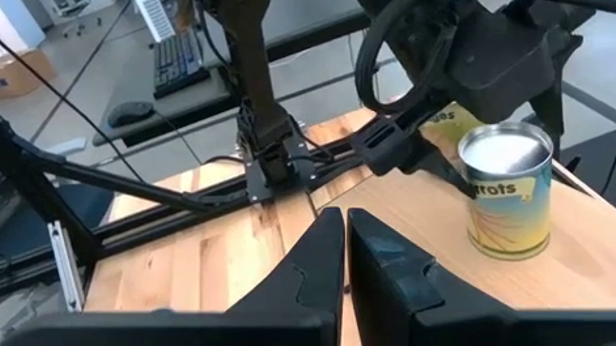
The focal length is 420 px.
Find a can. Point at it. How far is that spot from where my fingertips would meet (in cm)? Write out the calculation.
Where the fingertips would meet: at (347, 221), depth: about 10.9 cm
Can: at (504, 148), depth: about 33.9 cm
Forward = object depth - fingertip depth = 33.9 - 10.9 = 23.0 cm
Right of the fingertips: about 14.8 cm
Down from the fingertips: about -2.0 cm
Straight-line distance = sqrt(forward^2 + right^2 + down^2) = sqrt(23.0^2 + 14.8^2 + (-2.0)^2) = 27.4 cm
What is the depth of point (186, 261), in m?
0.68
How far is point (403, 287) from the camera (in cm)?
6.5
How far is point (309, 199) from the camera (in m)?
0.72
